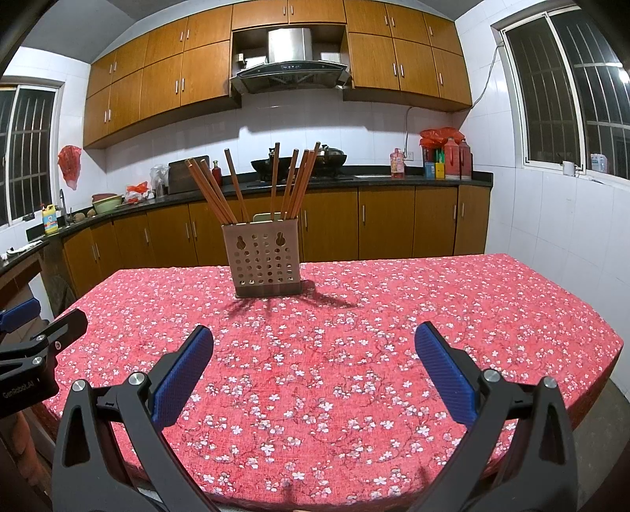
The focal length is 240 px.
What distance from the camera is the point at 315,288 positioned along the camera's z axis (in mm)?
468

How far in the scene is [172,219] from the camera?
1468mm

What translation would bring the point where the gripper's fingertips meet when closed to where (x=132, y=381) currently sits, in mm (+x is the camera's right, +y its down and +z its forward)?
(-65, 7, -71)

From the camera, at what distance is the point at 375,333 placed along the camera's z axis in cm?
32.6

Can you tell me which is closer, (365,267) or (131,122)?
(365,267)

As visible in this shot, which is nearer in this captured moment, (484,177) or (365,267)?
(365,267)

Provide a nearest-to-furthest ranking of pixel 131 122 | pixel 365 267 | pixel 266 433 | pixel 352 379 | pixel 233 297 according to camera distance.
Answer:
pixel 266 433, pixel 352 379, pixel 233 297, pixel 365 267, pixel 131 122

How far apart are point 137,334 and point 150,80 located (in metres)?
2.101

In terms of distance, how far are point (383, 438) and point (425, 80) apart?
2.173m

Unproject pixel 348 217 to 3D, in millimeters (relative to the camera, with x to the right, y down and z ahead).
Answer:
(221, -247, 1564)

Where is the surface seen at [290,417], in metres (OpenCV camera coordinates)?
(-0.024, 0.162, 0.204)

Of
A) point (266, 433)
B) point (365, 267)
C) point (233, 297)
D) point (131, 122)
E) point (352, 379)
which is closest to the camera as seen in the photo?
point (266, 433)

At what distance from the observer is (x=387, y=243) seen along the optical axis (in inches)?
64.84

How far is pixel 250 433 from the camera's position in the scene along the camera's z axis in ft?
0.601

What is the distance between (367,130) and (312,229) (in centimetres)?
108.4

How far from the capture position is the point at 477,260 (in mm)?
560

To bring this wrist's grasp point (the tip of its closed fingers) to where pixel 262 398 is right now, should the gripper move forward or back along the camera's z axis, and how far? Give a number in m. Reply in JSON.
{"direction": "forward", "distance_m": 0.097}

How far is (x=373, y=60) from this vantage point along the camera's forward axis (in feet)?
4.474

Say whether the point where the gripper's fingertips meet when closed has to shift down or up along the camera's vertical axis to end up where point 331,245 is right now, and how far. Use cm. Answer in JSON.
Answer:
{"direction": "up", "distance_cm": 10.3}

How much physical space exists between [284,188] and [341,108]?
1009 millimetres

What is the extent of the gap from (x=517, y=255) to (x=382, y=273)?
5.148 ft

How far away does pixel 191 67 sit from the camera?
1.267 meters

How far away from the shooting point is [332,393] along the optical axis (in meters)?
0.233

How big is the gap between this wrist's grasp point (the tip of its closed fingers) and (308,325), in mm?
235

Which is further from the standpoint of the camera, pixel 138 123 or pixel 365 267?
pixel 138 123

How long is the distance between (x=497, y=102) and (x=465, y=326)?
6.456 feet

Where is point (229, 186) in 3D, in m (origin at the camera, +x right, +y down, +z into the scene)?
(-0.645, -0.522, 1.712)
